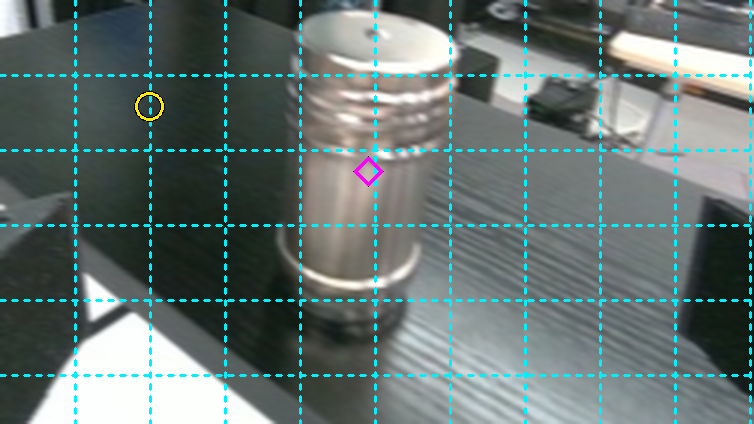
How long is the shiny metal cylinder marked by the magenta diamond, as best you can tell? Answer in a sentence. Based on the photo, the length of the shiny metal cylinder marked by the magenta diamond is estimated at 9.0 cm.
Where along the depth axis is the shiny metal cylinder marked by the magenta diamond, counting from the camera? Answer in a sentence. The shiny metal cylinder marked by the magenta diamond appears at a camera distance of 15.0 cm.
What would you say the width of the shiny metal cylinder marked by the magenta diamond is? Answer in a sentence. The span of the shiny metal cylinder marked by the magenta diamond from edge to edge is 3.7 cm.
